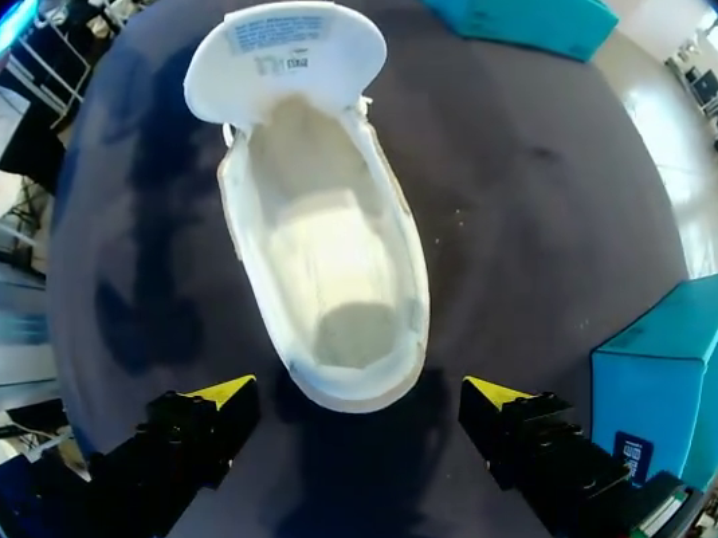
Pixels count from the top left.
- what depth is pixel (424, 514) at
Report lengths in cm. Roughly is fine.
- Pixel (424, 514) sits about 18 centimetres away.
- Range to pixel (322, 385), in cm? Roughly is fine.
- Approximately 10 centimetres.
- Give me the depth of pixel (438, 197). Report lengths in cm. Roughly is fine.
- 23 centimetres, roughly.
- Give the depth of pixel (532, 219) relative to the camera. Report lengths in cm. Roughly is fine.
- 23 centimetres from the camera.
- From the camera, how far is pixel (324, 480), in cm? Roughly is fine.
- I'd estimate 19 centimetres.
